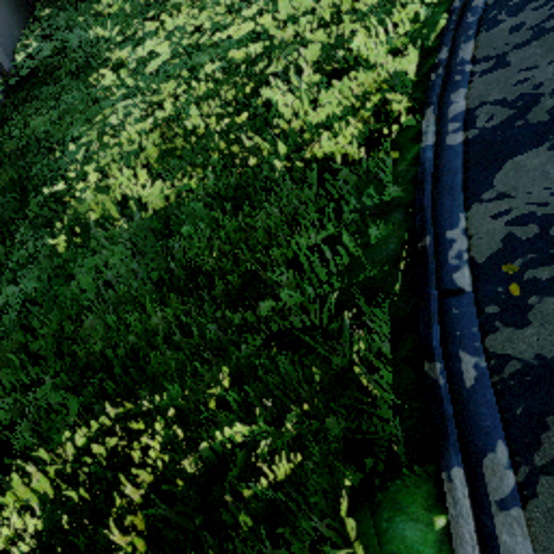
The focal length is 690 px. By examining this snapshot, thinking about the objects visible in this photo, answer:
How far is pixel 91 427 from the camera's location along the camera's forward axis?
461 centimetres

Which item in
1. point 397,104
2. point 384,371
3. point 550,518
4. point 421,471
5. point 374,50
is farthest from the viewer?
point 374,50

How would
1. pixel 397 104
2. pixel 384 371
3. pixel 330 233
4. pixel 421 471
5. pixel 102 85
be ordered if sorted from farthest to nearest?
pixel 102 85, pixel 397 104, pixel 330 233, pixel 384 371, pixel 421 471

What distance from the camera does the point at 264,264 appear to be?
5.13 meters

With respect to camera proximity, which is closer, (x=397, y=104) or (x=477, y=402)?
(x=477, y=402)

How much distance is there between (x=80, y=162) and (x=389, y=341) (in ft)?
15.8

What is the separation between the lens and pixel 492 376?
3765mm

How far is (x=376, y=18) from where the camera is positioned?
25.2 ft

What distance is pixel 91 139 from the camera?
8118 millimetres

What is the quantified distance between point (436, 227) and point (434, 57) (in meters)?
2.58

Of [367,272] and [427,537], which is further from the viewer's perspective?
[367,272]

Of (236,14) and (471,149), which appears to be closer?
(471,149)

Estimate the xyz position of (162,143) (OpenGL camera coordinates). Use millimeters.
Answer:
(-1245, 1406, -7333)

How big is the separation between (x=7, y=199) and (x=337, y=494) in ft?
19.9

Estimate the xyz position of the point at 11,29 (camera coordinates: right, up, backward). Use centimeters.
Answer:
(-510, 470, -1296)

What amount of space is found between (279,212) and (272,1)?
5.00 meters

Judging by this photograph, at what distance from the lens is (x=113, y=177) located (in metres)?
7.08

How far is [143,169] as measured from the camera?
24.3 ft

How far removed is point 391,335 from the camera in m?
4.26

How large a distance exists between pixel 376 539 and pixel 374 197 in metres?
2.84

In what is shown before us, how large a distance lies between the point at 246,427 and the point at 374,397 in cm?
74

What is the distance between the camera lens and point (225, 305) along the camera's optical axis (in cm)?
481

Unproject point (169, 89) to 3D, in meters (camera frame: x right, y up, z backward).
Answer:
(-1.39, 2.33, -8.68)
